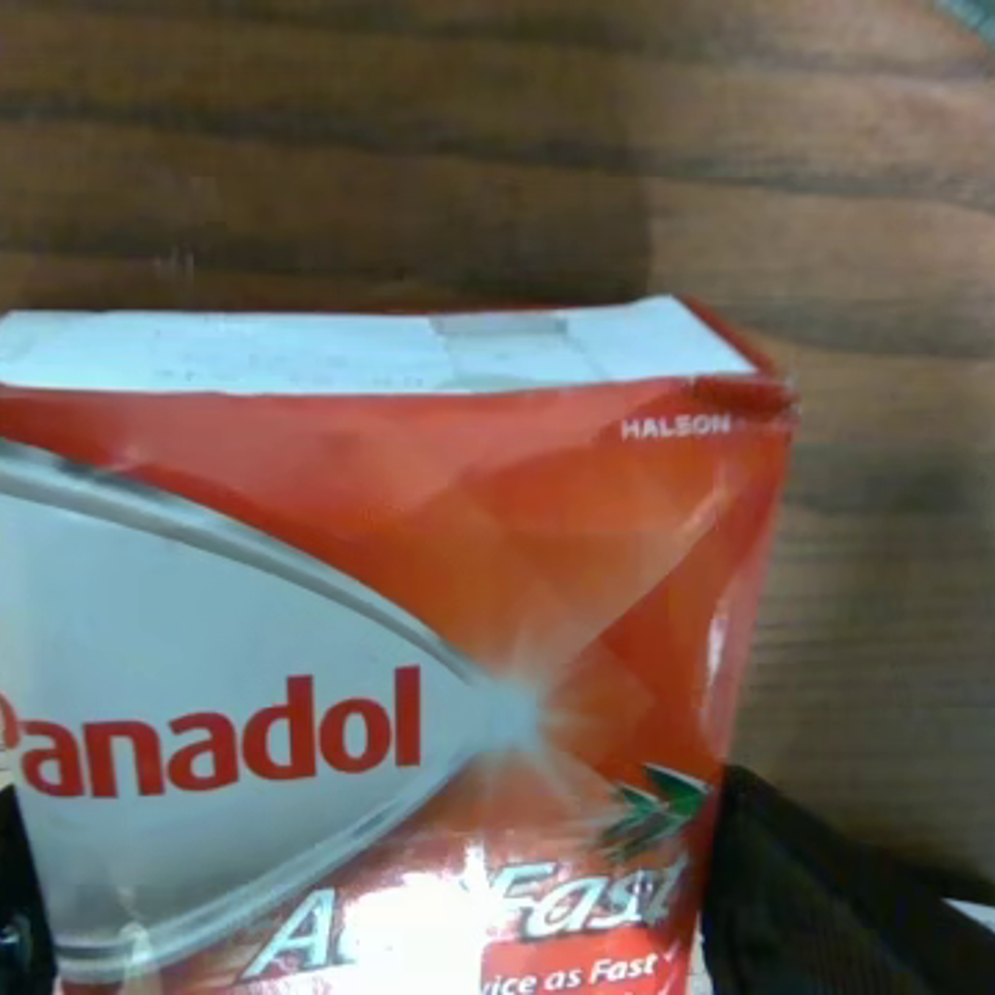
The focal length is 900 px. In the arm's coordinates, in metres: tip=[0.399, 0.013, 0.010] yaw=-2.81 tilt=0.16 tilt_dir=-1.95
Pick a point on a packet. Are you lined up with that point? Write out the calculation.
Packet: pixel (355, 548)
Where the gripper would land: (358, 816)
Offset right in the picture ≈ -0.003 m
Offset up in the picture ≈ 0.038 m
Picture right, in the arm's axes = (cos(yaw), sin(yaw)) = (cos(-2.81), sin(-2.81)) = (-0.946, -0.326)
Picture up, in the arm's axes = (-sin(yaw), cos(yaw)) = (0.326, -0.946)
Move = offset right × picture right + offset up × picture up = -0.003 × (-0.946, -0.326) + 0.038 × (0.326, -0.946) = (0.015, -0.035) m
Target = tip + move = (0.399, 0.013) + (0.015, -0.035) = (0.414, -0.022) m
Length of the move = √(0.015² + (-0.035)²) = 0.038 m
Lined up (within 0.02 m)? 0.038 ≥ 0.02, so no
